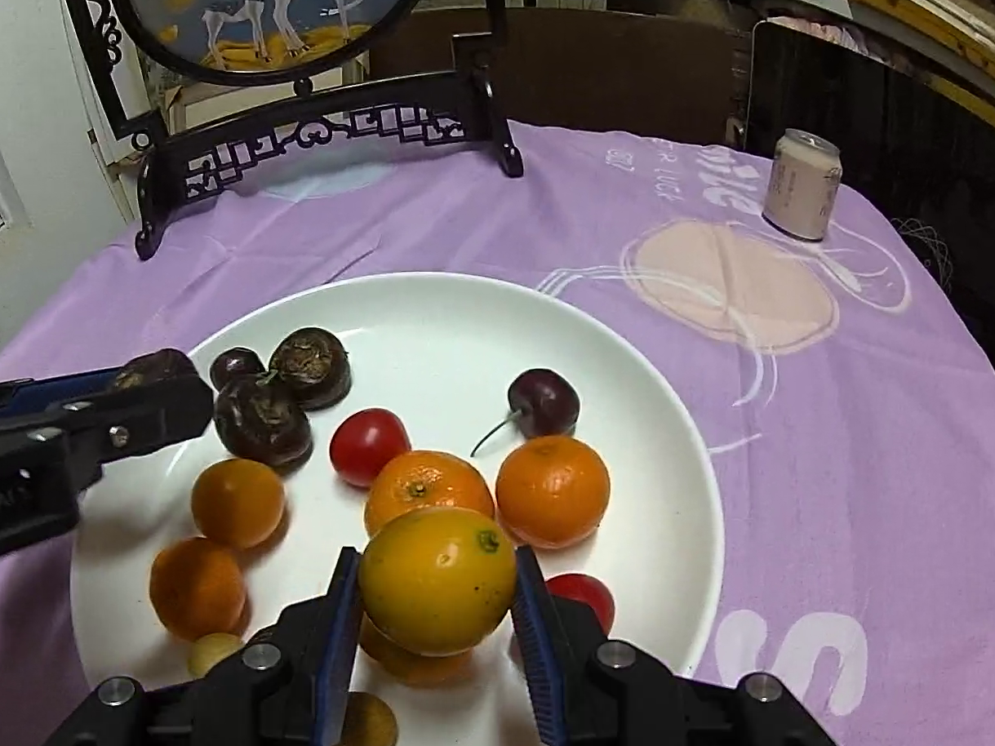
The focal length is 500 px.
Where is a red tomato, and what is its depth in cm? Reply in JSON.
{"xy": [367, 441], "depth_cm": 18.8}
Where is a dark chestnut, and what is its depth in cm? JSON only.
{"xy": [308, 359], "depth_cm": 22.5}
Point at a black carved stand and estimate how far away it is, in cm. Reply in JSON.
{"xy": [186, 168], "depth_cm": 42.2}
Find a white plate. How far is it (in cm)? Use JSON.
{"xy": [436, 344], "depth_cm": 24.8}
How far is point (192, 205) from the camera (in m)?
0.468
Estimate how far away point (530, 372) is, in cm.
20.4
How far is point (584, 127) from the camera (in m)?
0.925
